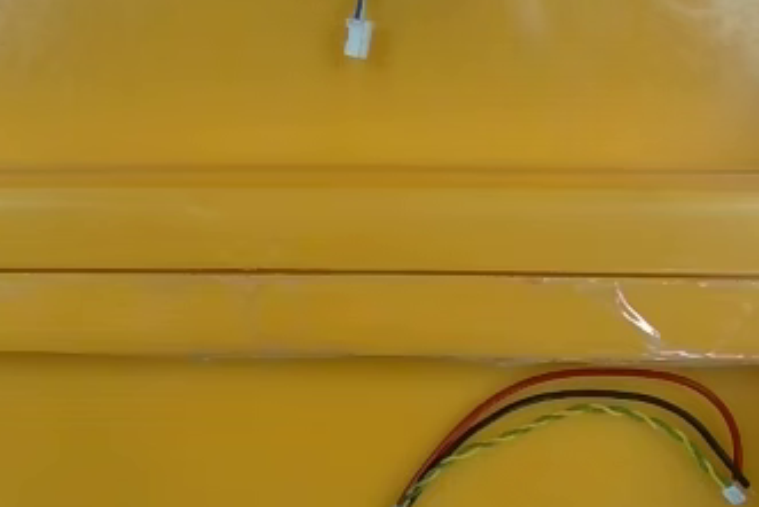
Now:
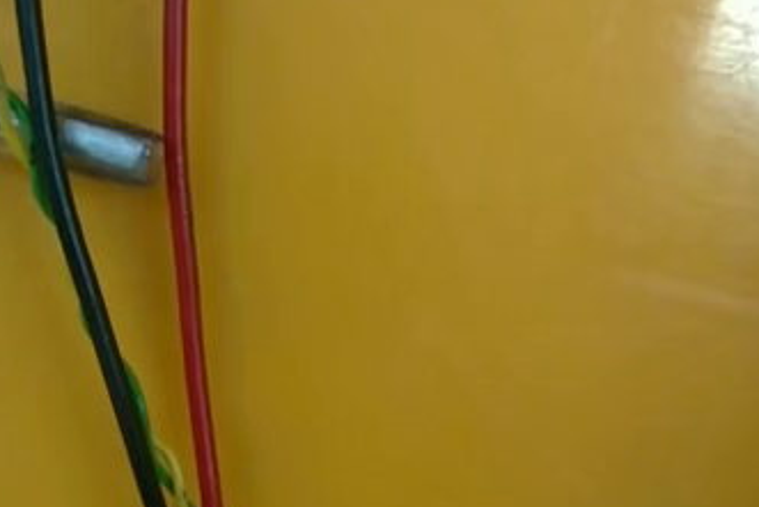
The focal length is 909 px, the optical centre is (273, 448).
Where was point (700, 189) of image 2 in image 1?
out of view
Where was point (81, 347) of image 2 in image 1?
out of view
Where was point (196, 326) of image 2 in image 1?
out of view
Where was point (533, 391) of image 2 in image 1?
out of view
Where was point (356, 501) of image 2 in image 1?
out of view
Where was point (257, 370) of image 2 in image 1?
out of view
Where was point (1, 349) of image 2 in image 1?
out of view
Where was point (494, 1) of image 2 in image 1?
out of view
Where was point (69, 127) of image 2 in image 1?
out of view
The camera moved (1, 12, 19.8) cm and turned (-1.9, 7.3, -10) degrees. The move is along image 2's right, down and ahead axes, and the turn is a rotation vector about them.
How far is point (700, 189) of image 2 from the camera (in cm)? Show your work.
In image 1: out of view, so can't triangulate
Depth by eye ≈ 7.9 cm
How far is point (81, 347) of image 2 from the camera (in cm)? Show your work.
In image 1: out of view, so can't triangulate
Depth by eye ≈ 8.2 cm
